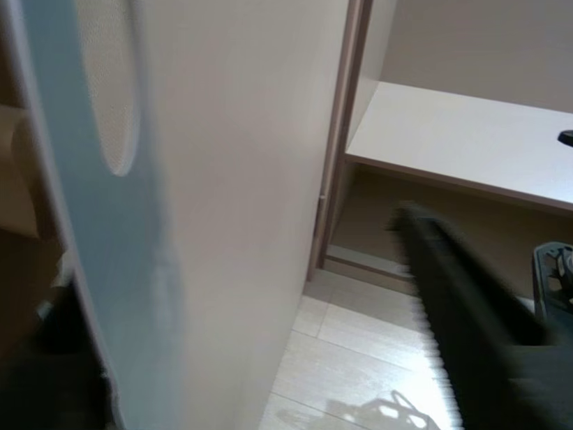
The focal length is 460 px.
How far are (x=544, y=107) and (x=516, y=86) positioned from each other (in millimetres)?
108

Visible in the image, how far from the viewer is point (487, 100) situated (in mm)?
1454

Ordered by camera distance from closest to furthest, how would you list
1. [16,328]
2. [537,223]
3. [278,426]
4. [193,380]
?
[16,328] → [193,380] → [278,426] → [537,223]

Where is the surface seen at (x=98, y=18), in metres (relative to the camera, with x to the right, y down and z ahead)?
(-0.081, -0.085, 0.191)

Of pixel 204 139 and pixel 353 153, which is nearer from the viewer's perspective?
pixel 204 139

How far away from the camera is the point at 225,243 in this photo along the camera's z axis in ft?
1.449

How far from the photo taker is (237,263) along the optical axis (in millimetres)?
503

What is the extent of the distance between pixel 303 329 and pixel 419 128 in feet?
2.017

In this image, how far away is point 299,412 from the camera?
1.012m

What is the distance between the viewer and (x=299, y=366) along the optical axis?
43.19 inches

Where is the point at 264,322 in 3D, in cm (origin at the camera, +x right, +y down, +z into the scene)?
(-3.7, 17.6, 73.8)

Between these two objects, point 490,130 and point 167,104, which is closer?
point 167,104

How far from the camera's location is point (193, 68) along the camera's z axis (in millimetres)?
294

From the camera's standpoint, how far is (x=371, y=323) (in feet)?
4.021

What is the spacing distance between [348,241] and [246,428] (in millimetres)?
719

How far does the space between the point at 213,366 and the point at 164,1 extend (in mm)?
374

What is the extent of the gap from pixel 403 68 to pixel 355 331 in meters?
0.812

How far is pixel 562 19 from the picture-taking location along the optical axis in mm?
1296

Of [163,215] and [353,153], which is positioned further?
[353,153]

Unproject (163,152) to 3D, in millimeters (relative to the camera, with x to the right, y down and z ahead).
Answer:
(-76, -39, 276)

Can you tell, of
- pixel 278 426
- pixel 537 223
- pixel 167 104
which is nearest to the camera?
pixel 167 104

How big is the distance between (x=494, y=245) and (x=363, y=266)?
38.1 centimetres

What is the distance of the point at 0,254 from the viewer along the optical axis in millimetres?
133
